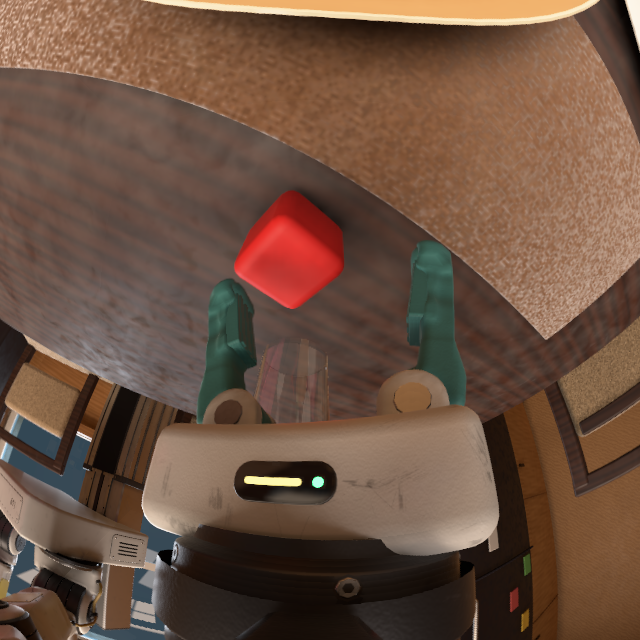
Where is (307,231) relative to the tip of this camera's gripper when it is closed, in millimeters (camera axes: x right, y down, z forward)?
(-9, -27, 17)

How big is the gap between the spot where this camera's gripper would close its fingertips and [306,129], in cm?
8.6

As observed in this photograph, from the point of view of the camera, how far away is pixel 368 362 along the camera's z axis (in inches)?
11.66

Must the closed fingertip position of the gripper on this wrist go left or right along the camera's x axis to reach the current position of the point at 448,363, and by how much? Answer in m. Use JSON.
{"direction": "right", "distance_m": 0.031}

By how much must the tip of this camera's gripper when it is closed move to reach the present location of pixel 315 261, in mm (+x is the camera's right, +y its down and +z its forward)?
(-5, -12, 23)

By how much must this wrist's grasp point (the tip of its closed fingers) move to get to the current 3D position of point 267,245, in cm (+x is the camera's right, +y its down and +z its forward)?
(-3.0, -1.9, 1.7)

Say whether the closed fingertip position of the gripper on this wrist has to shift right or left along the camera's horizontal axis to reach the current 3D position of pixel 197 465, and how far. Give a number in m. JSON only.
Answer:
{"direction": "left", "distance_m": 0.028}

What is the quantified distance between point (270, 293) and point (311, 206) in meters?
0.058

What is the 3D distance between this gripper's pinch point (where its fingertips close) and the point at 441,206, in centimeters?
9.9

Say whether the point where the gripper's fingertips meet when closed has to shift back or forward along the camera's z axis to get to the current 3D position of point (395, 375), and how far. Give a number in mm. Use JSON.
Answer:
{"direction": "back", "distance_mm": 52}

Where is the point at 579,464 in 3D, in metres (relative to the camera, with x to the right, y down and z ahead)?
(0.644, 0.358, 0.414)

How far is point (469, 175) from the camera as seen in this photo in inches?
5.51

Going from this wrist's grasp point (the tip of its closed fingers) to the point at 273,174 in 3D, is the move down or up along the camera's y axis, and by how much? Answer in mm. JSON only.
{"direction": "up", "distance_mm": 71}

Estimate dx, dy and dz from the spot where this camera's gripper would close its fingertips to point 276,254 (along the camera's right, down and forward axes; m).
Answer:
(-0.025, -0.015, 0.021)

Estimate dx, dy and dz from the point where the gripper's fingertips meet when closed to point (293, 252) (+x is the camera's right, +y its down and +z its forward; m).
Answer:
(-0.016, -0.016, 0.020)

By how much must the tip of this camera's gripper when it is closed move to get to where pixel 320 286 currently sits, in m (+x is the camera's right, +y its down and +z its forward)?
(-0.003, 0.000, 0.037)

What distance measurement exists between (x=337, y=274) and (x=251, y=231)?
2.45 inches

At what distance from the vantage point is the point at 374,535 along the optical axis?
33 millimetres

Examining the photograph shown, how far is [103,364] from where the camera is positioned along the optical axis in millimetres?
338

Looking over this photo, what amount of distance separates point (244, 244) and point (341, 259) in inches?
2.30
